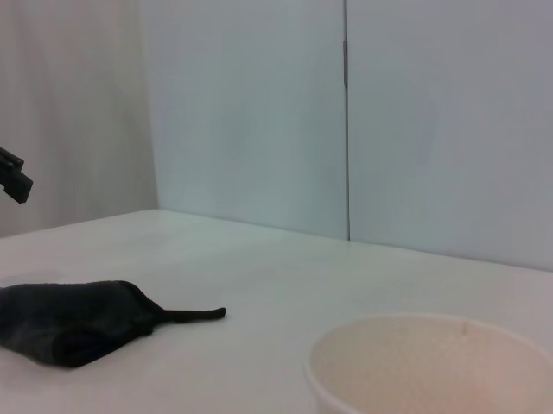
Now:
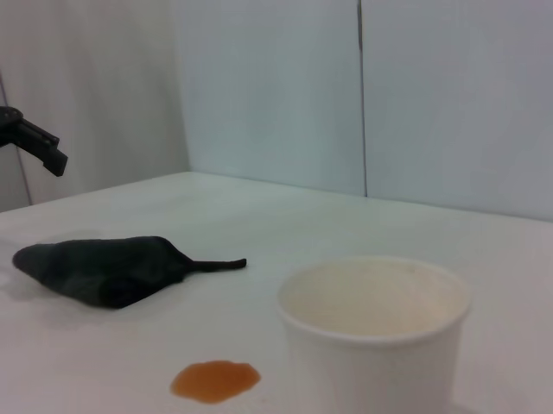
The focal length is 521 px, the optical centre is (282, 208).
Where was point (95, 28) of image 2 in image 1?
[62, 59]
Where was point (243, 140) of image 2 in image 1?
[217, 177]
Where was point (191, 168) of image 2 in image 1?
[159, 206]
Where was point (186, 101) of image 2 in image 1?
[156, 135]
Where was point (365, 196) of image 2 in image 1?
[348, 239]
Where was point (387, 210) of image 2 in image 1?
[374, 255]
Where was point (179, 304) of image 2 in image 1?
[148, 361]
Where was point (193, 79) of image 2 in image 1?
[166, 113]
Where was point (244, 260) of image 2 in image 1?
[222, 310]
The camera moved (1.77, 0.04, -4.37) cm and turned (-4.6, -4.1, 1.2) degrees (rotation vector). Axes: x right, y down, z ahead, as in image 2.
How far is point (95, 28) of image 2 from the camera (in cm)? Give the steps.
Match in image 1: (62, 59)
Lens distortion: small
With the camera's turn undone = (62, 59) rotated by (4.6, 4.1, -1.2) degrees = (96, 22)
Parallax in y = 22 - 28 = -6 px, too small to triangulate
Depth ≈ 112.7 cm
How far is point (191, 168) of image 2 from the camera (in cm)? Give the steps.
Match in image 1: (159, 206)
Lens distortion: small
With the camera's turn undone = (159, 206) rotated by (4.6, 4.1, -1.2) degrees = (197, 167)
Parallax in x = 197 - 191 = 6 px, too small to triangulate
Depth ≈ 89.7 cm
